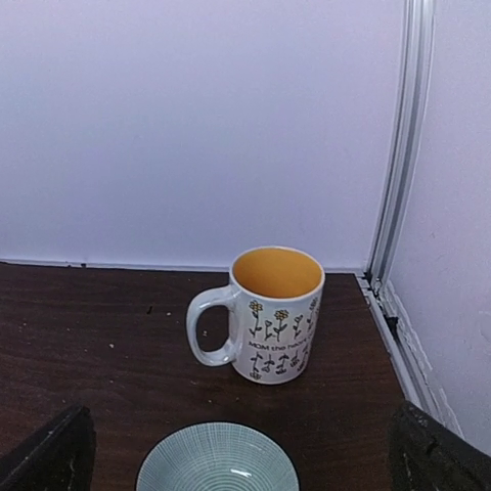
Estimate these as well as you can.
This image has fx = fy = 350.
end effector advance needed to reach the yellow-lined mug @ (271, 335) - 0.174 m.
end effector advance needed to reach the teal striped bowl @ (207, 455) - 0.086 m.
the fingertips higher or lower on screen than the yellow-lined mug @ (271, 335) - Lower.
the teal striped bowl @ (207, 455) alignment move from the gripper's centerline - Left by 0.023 m; down by 0.158 m.
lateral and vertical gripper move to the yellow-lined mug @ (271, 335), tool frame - Right by 0.030 m; down by 0.104 m.
